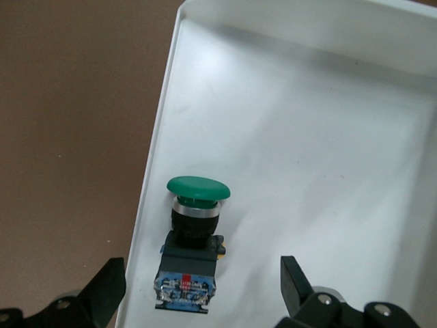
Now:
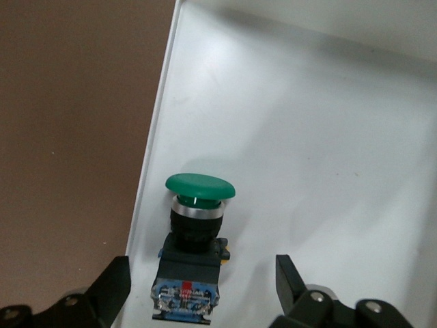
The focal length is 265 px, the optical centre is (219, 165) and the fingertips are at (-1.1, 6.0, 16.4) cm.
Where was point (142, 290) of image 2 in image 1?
[145, 283]
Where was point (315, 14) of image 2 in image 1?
[303, 30]
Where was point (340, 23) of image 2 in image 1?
[327, 39]
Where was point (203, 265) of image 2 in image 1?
[201, 260]
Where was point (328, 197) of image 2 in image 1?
[317, 196]
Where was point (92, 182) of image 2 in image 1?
[97, 184]
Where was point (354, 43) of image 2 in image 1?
[340, 56]
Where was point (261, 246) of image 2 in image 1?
[255, 242]
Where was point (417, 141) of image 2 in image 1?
[398, 145]
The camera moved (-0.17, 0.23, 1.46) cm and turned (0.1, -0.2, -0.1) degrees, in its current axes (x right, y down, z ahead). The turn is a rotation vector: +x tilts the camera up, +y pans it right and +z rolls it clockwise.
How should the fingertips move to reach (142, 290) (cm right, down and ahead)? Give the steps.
Match in image 1: (145, 283)
Lens distortion: small
With the camera's turn undone = (145, 283) rotated by (-0.1, 0.2, 0.1) degrees = (146, 283)
Parallax in y = 283 - 290 = -7 px, too small to triangulate
Depth by eye: about 17.0 cm
Right of the camera = (x - centre x) * depth / focal length = (142 - 219) * 17.0 / 265 = -4.9 cm
Down from the camera = (y - centre y) * depth / focal length = (290 - 165) * 17.0 / 265 = 8.0 cm
From the fingertips = (right, down, depth) - fingertips = (-4.9, 8.0, 17.0) - (-1.1, 6.0, 16.4) = (-3.8, 2.0, 0.6) cm
Between the fingers? no
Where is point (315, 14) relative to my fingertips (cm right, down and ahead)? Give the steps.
Match in image 1: (303, 30)
Lens distortion: small
With the camera's turn undone = (303, 30) rotated by (-0.1, 0.2, 0.1) degrees = (304, 31)
Parallax in y = 31 - 14 = 17 px
Pixels from centre = 31 - 165 = -134 px
Depth = (focal length * move down - pixels from centre * move ahead) / parallax = (265 * 0.23 - (-134) * 1.46) / 17 = (60.95 - (-195.64)) / 17 = 256.59 / 17 = 15.1 cm
Right of the camera = (x - centre x) * depth / focal length = (315 - 219) * 15.1 / 265 = 5.5 cm
Down from the camera = (y - centre y) * depth / focal length = (14 - 165) * 15.1 / 265 = -8.6 cm
From the fingertips = (right, down, depth) - fingertips = (5.5, -8.6, 15.1) - (-1.1, 6.0, 16.4) = (6.6, -14.6, -1.3) cm
Between the fingers? no
